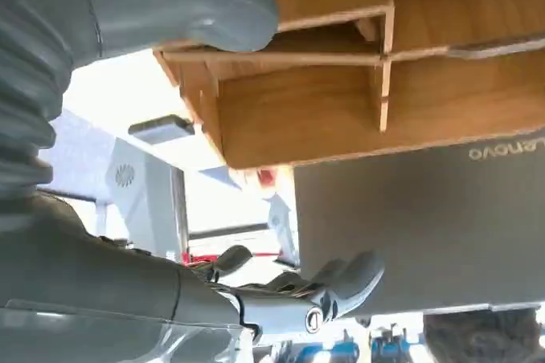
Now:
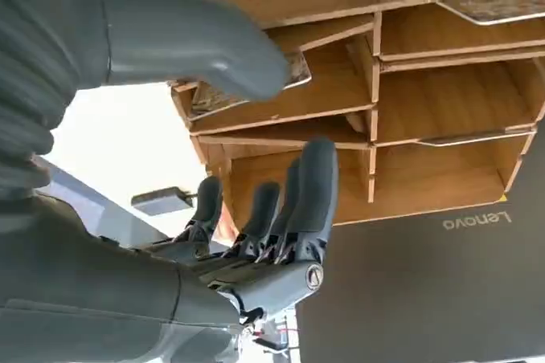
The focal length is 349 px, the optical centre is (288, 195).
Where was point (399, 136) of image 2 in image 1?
[421, 43]
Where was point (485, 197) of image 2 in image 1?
[525, 122]
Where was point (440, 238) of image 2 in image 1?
[463, 169]
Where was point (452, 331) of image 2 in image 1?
[468, 272]
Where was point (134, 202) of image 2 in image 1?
[132, 132]
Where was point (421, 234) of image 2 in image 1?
[442, 166]
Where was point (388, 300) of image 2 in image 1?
[400, 239]
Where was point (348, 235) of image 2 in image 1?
[359, 167]
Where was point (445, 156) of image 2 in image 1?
[479, 71]
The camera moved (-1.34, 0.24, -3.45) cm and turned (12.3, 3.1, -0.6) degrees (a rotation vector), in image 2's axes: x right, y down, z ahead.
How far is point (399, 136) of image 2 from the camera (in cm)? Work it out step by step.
In image 1: (421, 43)
Lens distortion: small
Without the rotation = (421, 43) rotated by (-12.3, -3.1, 0.6) degrees = (393, 129)
Disparity in y = 129 - 136 = -7 px, too small to triangulate
Depth by eye: about 21.0 cm
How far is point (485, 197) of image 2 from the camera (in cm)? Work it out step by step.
In image 1: (525, 122)
Lens distortion: small
Without the rotation = (525, 122) rotated by (-12.3, -3.1, 0.6) degrees = (494, 201)
Disparity in x = 494 - 485 = 9 px, too small to triangulate
Depth by eye: about 24.6 cm
